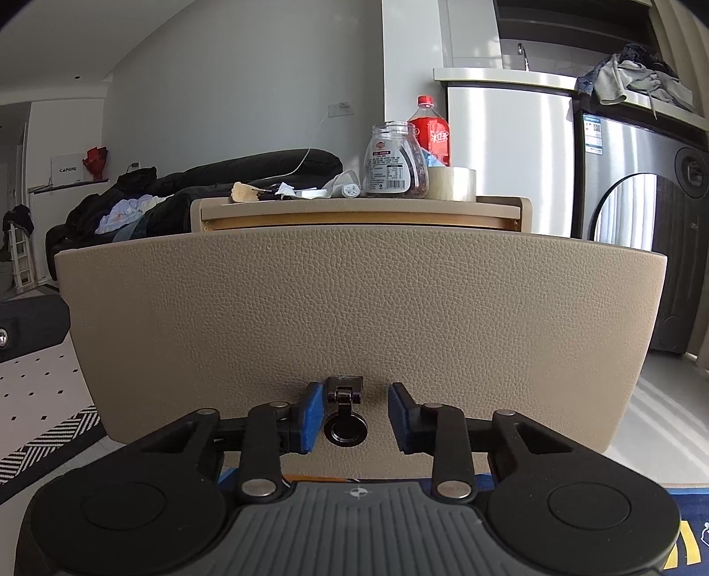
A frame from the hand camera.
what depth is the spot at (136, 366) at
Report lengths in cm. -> 14.8 cm
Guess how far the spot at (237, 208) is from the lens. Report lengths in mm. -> 378 mm
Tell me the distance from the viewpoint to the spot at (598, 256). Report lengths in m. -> 0.122 m
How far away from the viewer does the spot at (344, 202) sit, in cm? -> 37.1 cm
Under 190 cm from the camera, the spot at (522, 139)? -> yes
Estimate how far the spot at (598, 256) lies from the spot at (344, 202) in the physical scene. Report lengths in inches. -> 11.7 in
